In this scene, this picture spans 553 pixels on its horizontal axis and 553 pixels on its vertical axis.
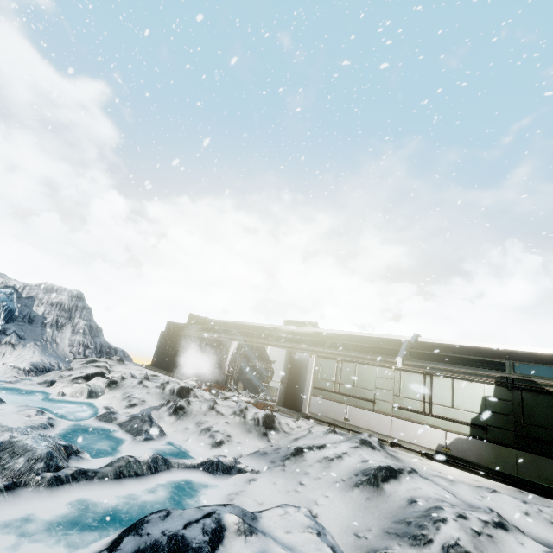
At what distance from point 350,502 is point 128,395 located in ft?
34.6

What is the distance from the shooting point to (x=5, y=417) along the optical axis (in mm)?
8406

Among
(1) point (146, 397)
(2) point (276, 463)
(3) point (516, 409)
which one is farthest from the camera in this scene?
(1) point (146, 397)

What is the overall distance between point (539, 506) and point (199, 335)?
1775 centimetres

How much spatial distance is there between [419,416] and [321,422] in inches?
159

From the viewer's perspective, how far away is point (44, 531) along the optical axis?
180 inches

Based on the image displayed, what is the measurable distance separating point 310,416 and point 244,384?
12.0 metres

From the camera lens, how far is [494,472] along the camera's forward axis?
8.52m

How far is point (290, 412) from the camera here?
493 inches

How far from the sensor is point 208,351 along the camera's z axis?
18141 millimetres

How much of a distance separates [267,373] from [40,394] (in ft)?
52.6

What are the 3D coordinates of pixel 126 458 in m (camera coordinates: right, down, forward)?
(-3.64, 4.42, 6.72)

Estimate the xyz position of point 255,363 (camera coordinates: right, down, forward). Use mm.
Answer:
(-2022, 8293, 26406)

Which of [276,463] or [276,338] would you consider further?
[276,338]

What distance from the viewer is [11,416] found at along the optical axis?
28.3ft

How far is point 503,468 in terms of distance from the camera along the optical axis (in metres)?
8.43

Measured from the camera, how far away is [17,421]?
27.0 feet

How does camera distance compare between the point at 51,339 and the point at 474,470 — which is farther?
the point at 51,339

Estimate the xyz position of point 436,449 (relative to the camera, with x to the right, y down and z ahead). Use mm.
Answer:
(5521, 5967, 9523)

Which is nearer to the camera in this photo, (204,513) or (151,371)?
(204,513)

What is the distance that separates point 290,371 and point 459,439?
7.31 meters

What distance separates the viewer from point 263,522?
540 centimetres

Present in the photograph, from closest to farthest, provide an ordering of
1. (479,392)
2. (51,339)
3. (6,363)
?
(479,392)
(6,363)
(51,339)
